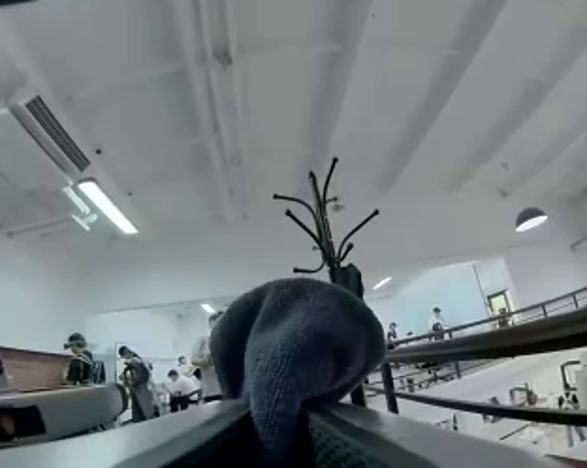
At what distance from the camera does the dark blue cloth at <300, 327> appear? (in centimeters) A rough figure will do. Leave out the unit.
8
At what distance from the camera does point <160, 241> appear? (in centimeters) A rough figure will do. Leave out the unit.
561
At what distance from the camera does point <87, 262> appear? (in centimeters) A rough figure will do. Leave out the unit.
525
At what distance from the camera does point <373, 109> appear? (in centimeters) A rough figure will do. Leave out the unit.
421
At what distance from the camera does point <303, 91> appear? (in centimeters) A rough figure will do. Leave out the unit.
376
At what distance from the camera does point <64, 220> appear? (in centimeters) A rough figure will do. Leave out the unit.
382
